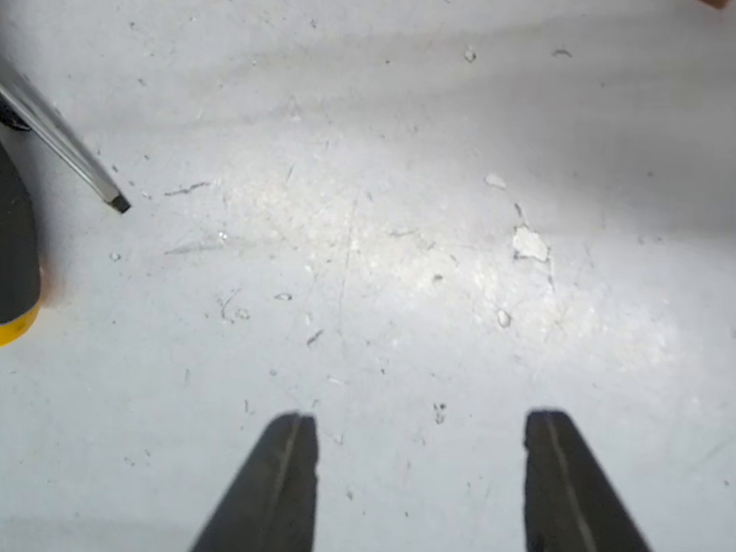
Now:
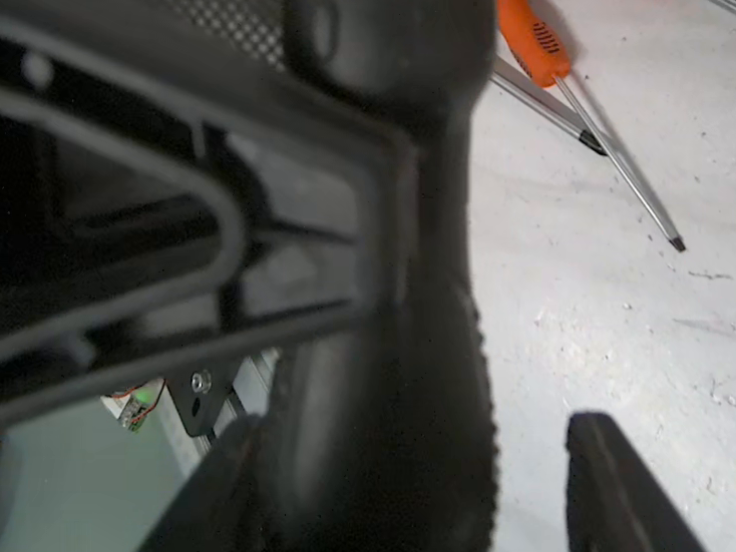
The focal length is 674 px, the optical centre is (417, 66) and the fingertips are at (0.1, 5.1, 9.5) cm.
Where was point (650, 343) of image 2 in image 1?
[150, 287]
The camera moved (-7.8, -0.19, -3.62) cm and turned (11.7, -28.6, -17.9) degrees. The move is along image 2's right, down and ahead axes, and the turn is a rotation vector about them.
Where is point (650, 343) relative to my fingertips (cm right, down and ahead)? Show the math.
Same point in image 1: (150, 287)
Lens distortion: small
Corrected for the turn = (150, 287) rotated by (-11.7, 28.6, 17.9) degrees = (414, 381)
Shift in x = 414 - 650 = -236 px
Pixels from centre = 414 - 417 = -3 px
Depth = (focal length * move right - pixels from centre * move ahead) / shift = (674 * (-7.8) - (-3) * (-3.62)) / (-236) = (-5257.2 - 10.86) / (-236) = -5268.06 / (-236) = 22.3 cm
Right of the camera ≈ 7.7 cm
Down from the camera ≈ 8.6 cm
Offset = (right, down, depth) - fingertips = (7.7, 8.6, 22.3) - (0.1, 5.1, 9.5) = (7.6, 3.5, 12.8) cm
Between the fingers? no
